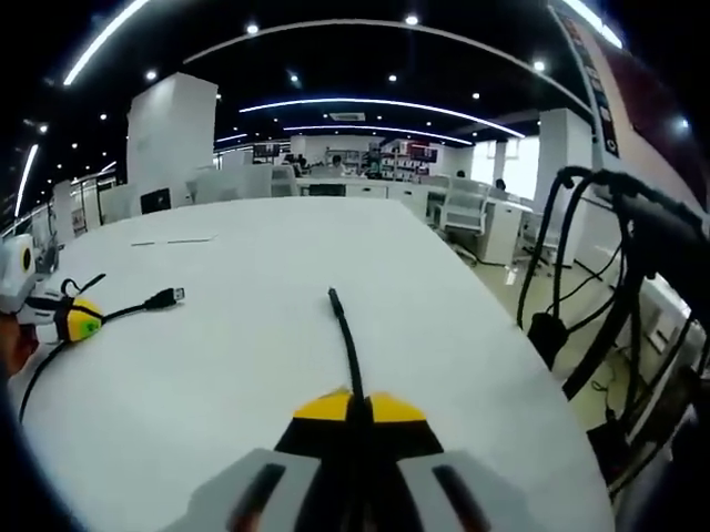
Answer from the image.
Query: How distant is the surface at (x=194, y=280) from the surface at (x=262, y=121) (centimeters)? Digits only.
Result: 675
Query: how far is it the surface at (x=243, y=161) to the surface at (x=344, y=254)
Use centimeters. Digits only.
Result: 245
Query: distance from camera to the surface at (x=240, y=104) (centimeters)? Digits only.
Result: 356
Query: What's the length of the vector from the surface at (x=537, y=412) to the surface at (x=306, y=142) (centimeters)? Digits only.
Result: 664
Query: how far away is the surface at (x=262, y=121) from the camera in this shot
Use centimeters. Digits only.
Result: 483
